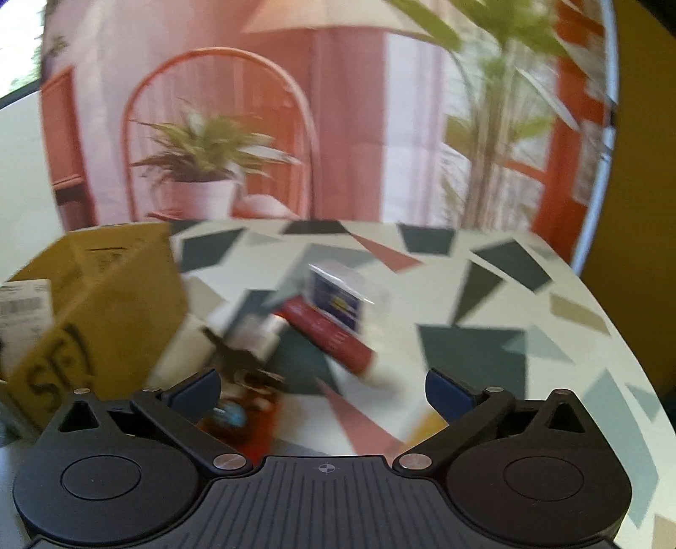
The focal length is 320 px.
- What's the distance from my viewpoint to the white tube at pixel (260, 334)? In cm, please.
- About 26.7cm from the camera.
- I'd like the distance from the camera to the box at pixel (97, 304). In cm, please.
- Its depth is about 17.4cm.
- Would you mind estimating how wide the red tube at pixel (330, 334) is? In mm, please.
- Around 25mm, I'd say.
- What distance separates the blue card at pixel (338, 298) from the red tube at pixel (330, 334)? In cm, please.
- Around 3.2cm, point to point.
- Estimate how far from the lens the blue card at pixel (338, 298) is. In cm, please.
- Close to 26.6cm.
